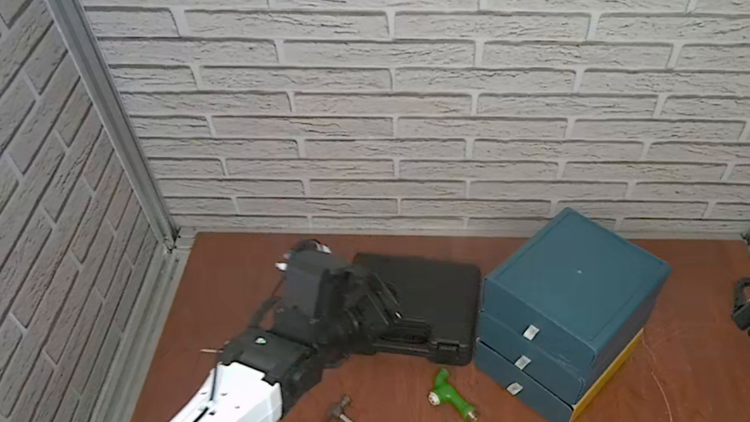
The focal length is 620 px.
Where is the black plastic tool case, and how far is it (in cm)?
(389, 303), 74.9 cm
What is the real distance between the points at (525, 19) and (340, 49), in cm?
28.9
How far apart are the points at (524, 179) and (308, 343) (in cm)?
68.6
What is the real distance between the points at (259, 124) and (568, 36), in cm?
53.4
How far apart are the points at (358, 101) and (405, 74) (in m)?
0.092
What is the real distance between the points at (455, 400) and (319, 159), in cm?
50.7
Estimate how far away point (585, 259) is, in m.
0.909
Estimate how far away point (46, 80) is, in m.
0.882
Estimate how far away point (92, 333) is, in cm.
101.1
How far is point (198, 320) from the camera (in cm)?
110.5
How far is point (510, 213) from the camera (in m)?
1.242
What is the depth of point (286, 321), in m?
0.626
